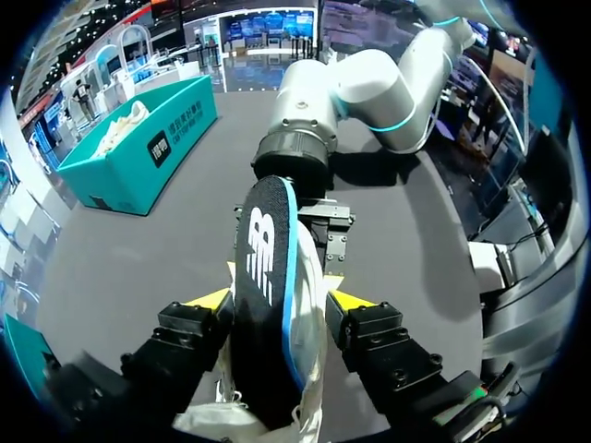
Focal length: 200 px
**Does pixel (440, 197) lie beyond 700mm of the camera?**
no

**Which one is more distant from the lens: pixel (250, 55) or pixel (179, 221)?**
pixel (250, 55)

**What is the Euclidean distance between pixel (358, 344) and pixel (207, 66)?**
6024mm

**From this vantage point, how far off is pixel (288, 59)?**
3657mm

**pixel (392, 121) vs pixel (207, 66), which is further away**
pixel (207, 66)

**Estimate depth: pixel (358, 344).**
65mm

